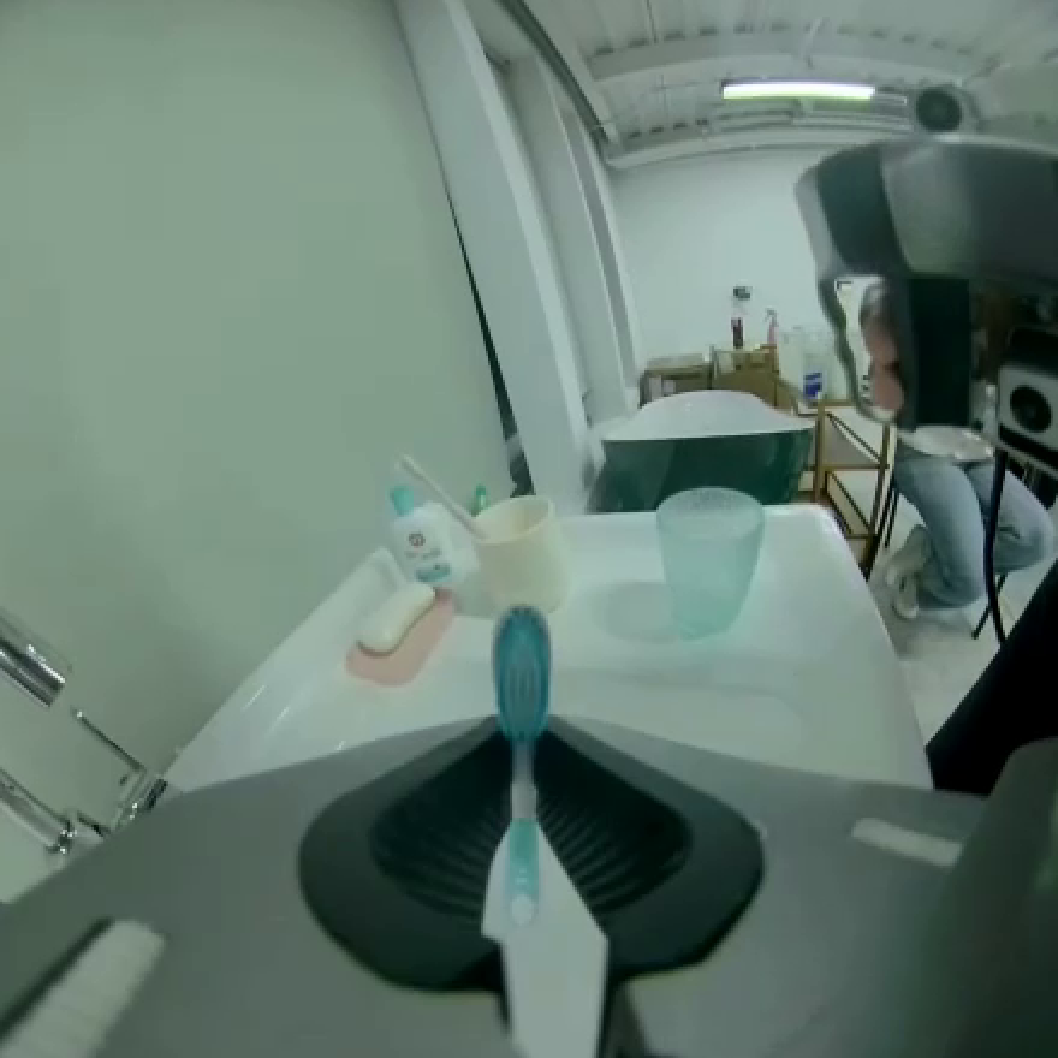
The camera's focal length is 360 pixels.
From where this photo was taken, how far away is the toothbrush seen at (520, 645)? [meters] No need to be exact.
0.10
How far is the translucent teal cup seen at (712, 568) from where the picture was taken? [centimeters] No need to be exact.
24
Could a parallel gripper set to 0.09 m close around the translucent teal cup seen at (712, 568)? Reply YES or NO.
YES.
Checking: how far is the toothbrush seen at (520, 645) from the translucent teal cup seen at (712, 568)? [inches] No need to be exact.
8
